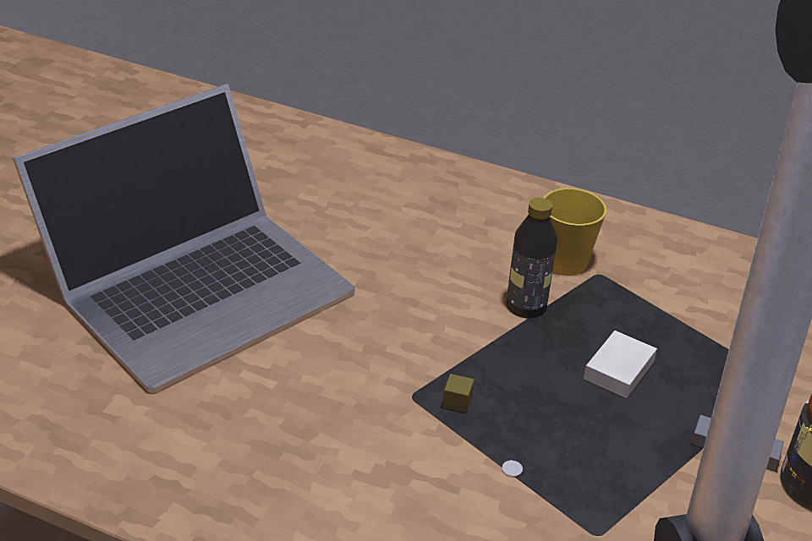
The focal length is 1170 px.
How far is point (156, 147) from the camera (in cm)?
159.5
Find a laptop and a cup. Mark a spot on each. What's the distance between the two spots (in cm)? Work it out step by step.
Laptop: pixel (171, 239), depth ≈ 162.4 cm
Cup: pixel (575, 236), depth ≈ 159.6 cm
Offset across the image ≈ 55.7 cm
Depth offset = 162.4 - 159.6 = 2.8 cm
Total distance = √(offset across the image² + depth offset²) = √(55.7² + 2.8²) = 55.8 cm
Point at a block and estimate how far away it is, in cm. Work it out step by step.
Location: (458, 393)
Edge pixels: (454, 409), (462, 376)
Span in the image = √((462 - 454)² + (409 - 376)²) = 34 px
Actual span ≈ 4.1 cm
Distance = focal length × actual span / span in the image = 1170 × 4.1 / 34 = 141.1 cm
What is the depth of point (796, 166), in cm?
88.1
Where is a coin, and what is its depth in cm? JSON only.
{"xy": [512, 468], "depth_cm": 135.5}
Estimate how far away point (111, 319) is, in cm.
151.5
